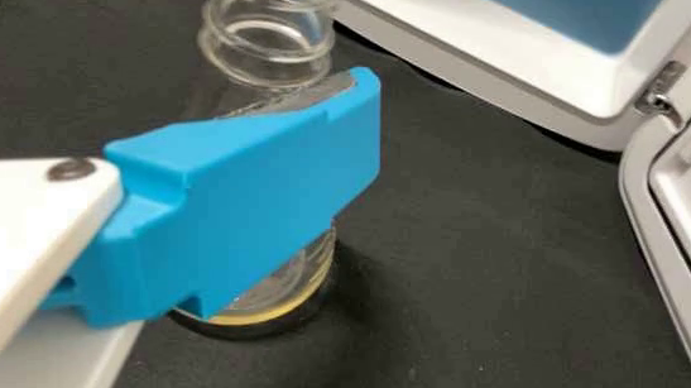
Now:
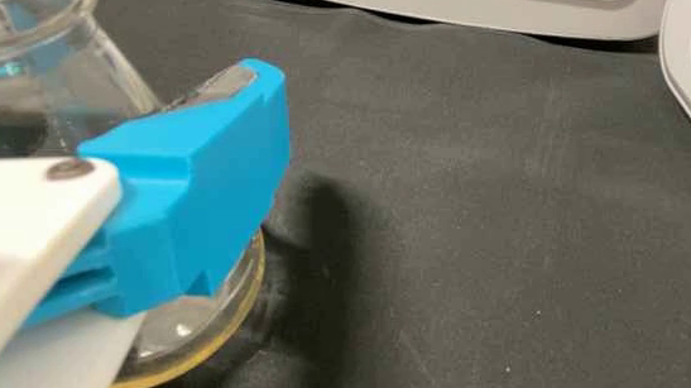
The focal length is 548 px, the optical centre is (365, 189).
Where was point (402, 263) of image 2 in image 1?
[416, 276]
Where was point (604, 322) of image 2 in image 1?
[548, 352]
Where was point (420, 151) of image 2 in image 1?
[437, 192]
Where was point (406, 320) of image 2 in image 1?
[414, 318]
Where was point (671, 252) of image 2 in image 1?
[600, 314]
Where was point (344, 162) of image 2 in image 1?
[380, 186]
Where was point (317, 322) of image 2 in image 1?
[351, 304]
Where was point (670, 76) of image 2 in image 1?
[624, 187]
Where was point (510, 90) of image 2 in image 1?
[509, 163]
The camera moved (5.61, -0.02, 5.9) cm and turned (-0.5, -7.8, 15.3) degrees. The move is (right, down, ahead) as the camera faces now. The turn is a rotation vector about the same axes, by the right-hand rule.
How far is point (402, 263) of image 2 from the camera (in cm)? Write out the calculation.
Same point in image 1: (416, 276)
Lens distortion: small
Corrected for the turn = (416, 276) rotated by (0.5, 7.8, -15.3) degrees = (513, 246)
Parallax in x = 513 - 402 = 111 px
Pixels from centre = 513 - 365 = 148 px
Depth = (focal length · move right - pixels from centre · move ahead) / parallax = (548 · 5.61 - 148 · 5.9) / 111 = (3074.28 - 873.2) / 111 = 2201.08 / 111 = 19.8 cm
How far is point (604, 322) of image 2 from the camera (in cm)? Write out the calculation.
Same point in image 1: (548, 352)
Lens distortion: small
Corrected for the turn = (548, 352) rotated by (0.5, 7.8, -15.3) degrees = (673, 289)
Parallax in x = 673 - 604 = 69 px
Pixels from centre = 673 - 365 = 308 px
Depth = (focal length · move right - pixels from centre · move ahead) / parallax = (548 · 5.61 - 308 · 5.9) / 69 = (3074.28 - 1817.2) / 69 = 1257.08 / 69 = 18.2 cm
